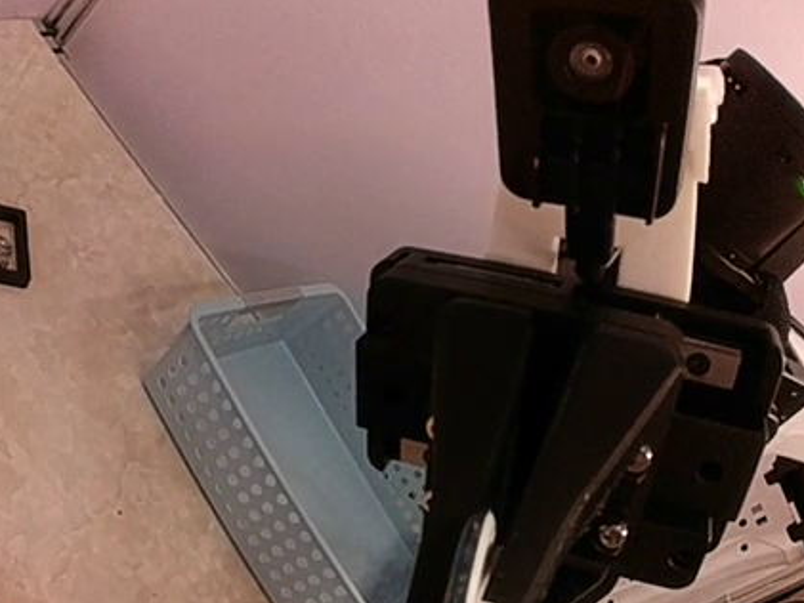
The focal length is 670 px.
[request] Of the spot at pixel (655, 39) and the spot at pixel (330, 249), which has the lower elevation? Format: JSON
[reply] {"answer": "spot at pixel (330, 249)"}
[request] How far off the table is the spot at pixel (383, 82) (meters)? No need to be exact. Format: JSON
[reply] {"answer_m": 0.22}
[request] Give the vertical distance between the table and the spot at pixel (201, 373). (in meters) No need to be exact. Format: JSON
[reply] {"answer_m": 0.07}
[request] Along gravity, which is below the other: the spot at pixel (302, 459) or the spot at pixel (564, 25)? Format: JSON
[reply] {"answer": "spot at pixel (302, 459)"}
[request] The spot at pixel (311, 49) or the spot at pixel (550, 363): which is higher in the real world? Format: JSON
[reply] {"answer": "spot at pixel (550, 363)"}
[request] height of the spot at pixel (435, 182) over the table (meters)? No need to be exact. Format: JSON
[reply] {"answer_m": 0.20}
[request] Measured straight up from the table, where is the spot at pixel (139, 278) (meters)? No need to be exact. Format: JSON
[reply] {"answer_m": 0.00}
